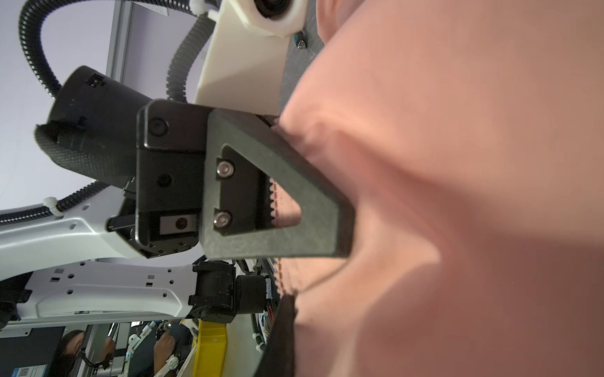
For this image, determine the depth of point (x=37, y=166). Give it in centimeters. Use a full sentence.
In this image, the depth of point (x=37, y=166) is roughly 51 cm.
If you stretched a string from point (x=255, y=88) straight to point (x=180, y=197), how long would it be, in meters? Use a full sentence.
Measured in 3D, the distance from point (x=255, y=88) to point (x=180, y=197) is 0.07 m.
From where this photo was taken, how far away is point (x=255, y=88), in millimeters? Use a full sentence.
The distance from the camera to point (x=255, y=88) is 128 mm.
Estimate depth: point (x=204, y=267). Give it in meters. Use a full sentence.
The depth of point (x=204, y=267) is 0.41 m.
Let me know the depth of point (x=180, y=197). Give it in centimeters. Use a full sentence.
Point (x=180, y=197) sits 11 cm from the camera.
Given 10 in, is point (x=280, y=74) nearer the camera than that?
yep
